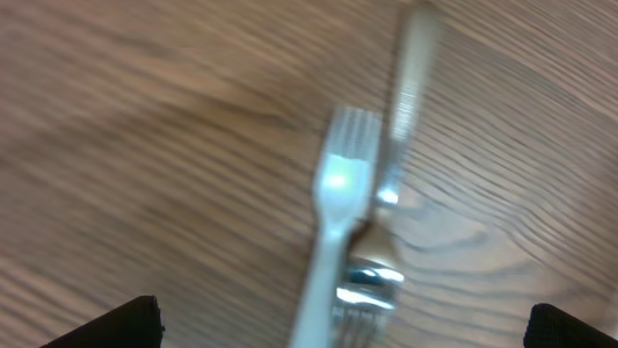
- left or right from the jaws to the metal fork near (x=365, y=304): right
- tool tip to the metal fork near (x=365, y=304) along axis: 0.072 m
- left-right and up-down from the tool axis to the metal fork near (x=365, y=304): right 0.011 m, down 0.066 m
